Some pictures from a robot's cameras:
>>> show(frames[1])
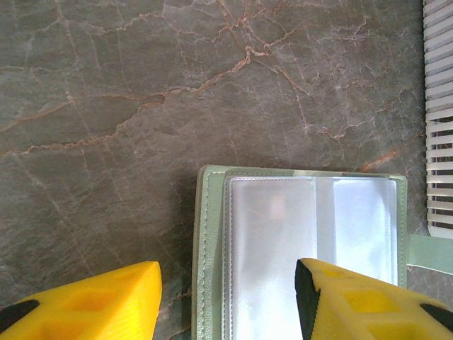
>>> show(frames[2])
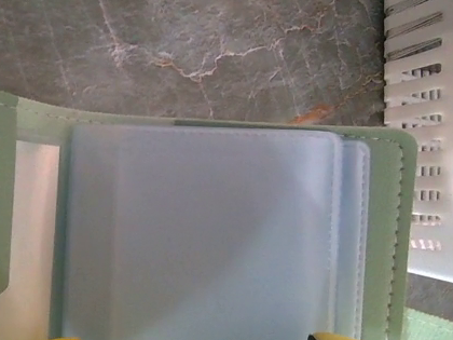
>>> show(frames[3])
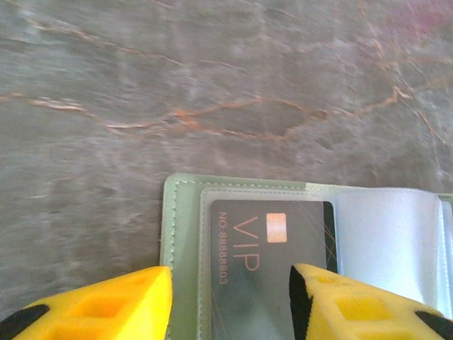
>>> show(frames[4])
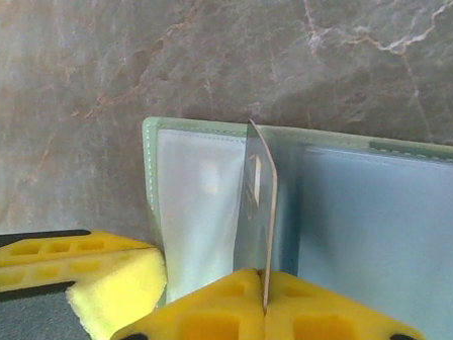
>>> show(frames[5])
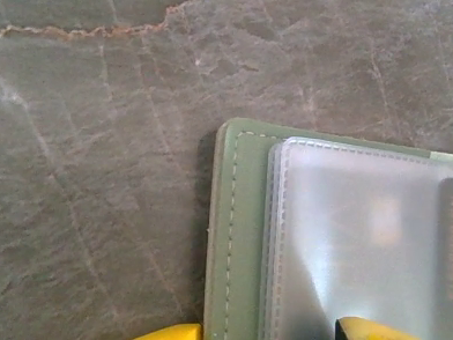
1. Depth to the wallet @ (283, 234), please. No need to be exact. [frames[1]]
The camera is 14 centimeters from the wallet @ (283, 234).
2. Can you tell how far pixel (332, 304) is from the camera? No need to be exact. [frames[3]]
Approximately 7 centimeters.
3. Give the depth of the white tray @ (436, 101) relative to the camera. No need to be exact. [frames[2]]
17 centimeters or so.
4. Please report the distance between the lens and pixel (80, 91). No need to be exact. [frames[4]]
Estimated at 25 centimeters.
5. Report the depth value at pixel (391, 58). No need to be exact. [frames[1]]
Close to 20 centimeters.
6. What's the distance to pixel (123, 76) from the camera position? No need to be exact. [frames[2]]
12 centimeters or so.
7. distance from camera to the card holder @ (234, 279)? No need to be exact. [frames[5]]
It's roughly 9 centimeters from the lens.
